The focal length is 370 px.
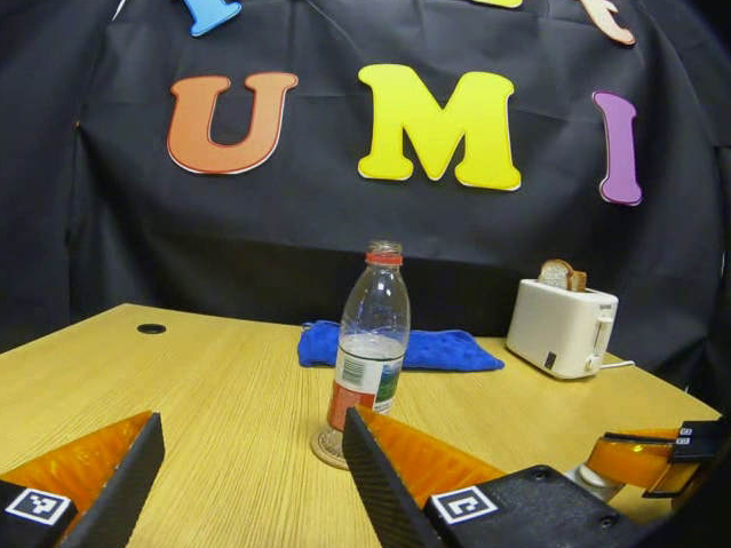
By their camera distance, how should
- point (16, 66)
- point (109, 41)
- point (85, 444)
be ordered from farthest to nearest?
point (109, 41), point (16, 66), point (85, 444)

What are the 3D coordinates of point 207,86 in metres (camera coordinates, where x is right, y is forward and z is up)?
(-0.325, 0.667, 0.488)

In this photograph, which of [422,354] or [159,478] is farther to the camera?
[422,354]

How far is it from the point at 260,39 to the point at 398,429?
3.052 ft

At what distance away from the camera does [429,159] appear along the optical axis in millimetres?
669

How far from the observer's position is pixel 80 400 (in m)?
0.274

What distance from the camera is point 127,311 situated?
596mm

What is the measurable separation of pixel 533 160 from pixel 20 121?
1.102 m

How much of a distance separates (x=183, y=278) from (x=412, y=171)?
0.520 meters

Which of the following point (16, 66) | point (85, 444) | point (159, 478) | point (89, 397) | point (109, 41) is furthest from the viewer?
point (109, 41)

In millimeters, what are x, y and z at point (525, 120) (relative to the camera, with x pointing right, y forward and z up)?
(375, 685, 362)

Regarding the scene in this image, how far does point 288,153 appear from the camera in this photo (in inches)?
26.40

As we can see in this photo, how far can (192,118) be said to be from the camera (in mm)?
666

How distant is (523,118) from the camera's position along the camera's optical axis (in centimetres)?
68.4

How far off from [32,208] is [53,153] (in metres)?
0.154

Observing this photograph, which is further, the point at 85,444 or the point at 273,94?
the point at 273,94

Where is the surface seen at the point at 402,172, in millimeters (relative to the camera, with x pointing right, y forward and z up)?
(77, 668, 214)

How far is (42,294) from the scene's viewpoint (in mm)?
559

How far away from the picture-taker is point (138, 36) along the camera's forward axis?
644mm

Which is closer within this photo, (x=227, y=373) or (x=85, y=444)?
(x=85, y=444)

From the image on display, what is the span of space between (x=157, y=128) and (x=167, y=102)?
8.7cm

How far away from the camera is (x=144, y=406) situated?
0.307 meters

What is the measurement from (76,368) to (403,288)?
40.1cm
